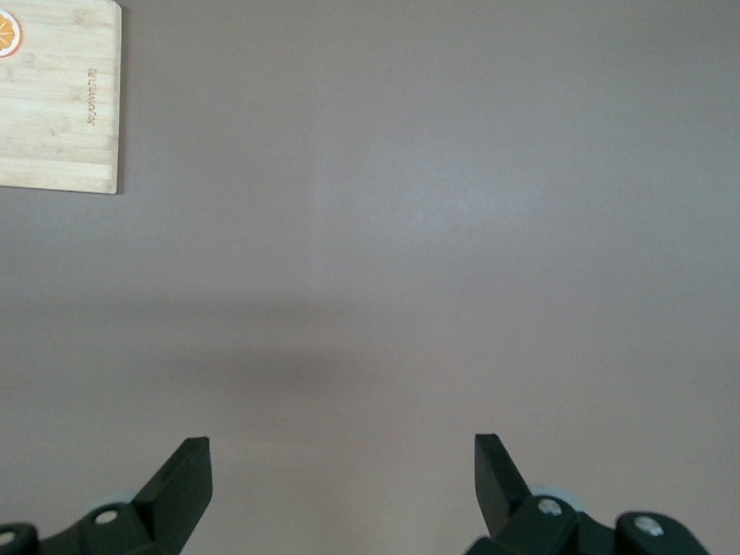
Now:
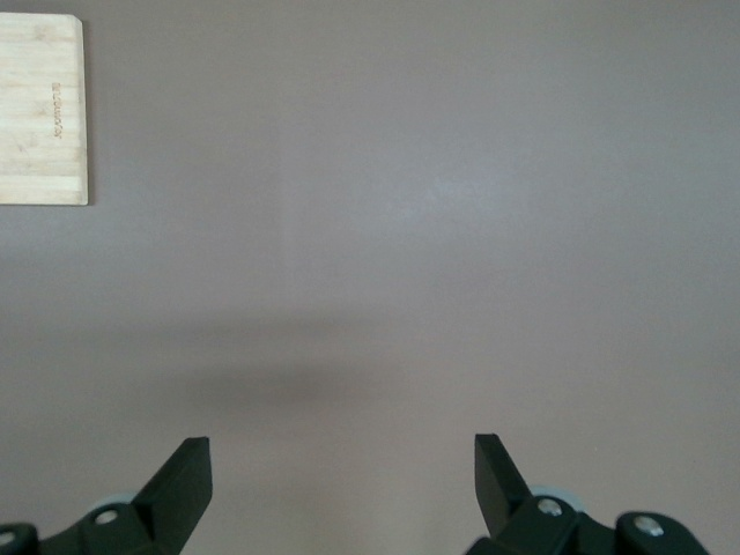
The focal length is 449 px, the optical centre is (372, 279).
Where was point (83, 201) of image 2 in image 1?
[112, 190]
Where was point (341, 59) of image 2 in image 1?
[381, 62]
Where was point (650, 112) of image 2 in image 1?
[689, 136]
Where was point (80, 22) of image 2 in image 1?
[120, 8]
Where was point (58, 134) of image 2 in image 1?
[91, 121]
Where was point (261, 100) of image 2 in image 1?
[298, 98]
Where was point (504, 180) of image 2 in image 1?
[537, 196]
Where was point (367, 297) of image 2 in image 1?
[391, 304]
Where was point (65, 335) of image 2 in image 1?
[86, 323]
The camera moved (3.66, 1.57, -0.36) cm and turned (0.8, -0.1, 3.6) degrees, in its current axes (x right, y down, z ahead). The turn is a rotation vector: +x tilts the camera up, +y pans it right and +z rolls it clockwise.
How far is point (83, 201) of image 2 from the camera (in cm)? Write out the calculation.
In image 1: (112, 190)
Lens distortion: small
With the camera's turn undone = (112, 190) rotated by (-0.8, 0.1, -3.6) degrees = (109, 213)
Shift in x = 109 − 83 = 26 px
Pixels from centre = 109 − 372 = -263 px
Depth = (focal length × move right − pixels from centre × move ahead) ÷ shift = (449 × 3.66 − (-263) × (-0.36)) ÷ 26 = (1643.34 − 94.68) ÷ 26 = 1548.66 ÷ 26 = 59.6 cm
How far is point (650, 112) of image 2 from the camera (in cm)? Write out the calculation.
In image 1: (689, 136)
Lens distortion: small
With the camera's turn undone = (689, 136) rotated by (-0.8, 0.1, -3.6) degrees = (679, 123)
Shift in x = 679 − 650 = 29 px
Pixels from centre = 679 − 372 = 307 px
Depth = (focal length × move right − pixels from centre × move ahead) ÷ shift = (449 × 3.66 − 307 × (-0.36)) ÷ 29 = (1643.34 − (-110.52)) ÷ 29 = 1753.86 ÷ 29 = 60.5 cm
